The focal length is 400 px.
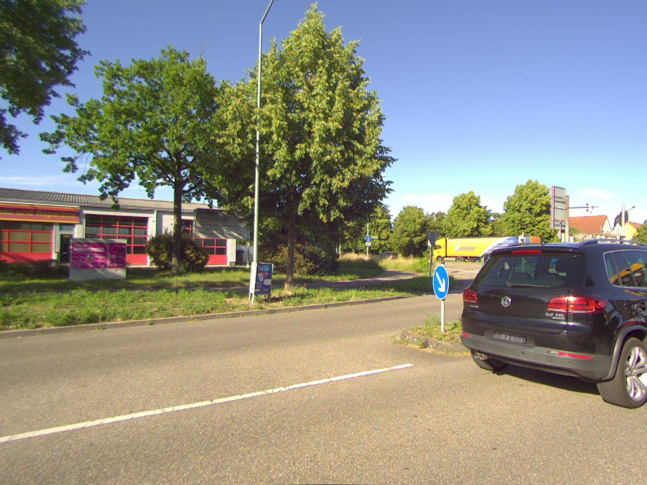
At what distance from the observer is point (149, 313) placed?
31.2 feet

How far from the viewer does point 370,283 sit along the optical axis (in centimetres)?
1921

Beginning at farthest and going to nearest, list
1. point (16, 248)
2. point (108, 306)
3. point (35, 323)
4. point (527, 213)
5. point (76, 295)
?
point (527, 213) → point (16, 248) → point (76, 295) → point (108, 306) → point (35, 323)

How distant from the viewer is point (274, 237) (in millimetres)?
23277

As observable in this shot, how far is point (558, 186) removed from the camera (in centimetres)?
3303

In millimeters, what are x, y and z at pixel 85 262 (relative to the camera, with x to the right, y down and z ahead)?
(-9580, 773, 16221)

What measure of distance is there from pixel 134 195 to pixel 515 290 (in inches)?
1457

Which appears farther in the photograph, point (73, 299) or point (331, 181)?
point (331, 181)

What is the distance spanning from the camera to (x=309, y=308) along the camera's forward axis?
36.4ft

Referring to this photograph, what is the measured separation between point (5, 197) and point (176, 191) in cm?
1379

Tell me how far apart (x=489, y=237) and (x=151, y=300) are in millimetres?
55291

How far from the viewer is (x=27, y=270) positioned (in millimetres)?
16813

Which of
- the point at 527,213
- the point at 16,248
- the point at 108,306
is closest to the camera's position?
the point at 108,306

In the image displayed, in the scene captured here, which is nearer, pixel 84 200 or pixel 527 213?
pixel 84 200

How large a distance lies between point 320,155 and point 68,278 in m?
11.4

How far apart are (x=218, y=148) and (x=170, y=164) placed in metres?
11.2

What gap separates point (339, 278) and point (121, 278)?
1074 centimetres

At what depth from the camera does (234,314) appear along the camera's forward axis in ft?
33.9

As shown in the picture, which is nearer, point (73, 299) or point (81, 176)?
point (73, 299)

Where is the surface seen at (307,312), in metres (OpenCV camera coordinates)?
(-0.42, 1.76, 10.50)

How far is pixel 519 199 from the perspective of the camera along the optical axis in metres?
61.1

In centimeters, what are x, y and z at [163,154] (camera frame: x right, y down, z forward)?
(-766, -406, 1926)

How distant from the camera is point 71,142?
670 inches
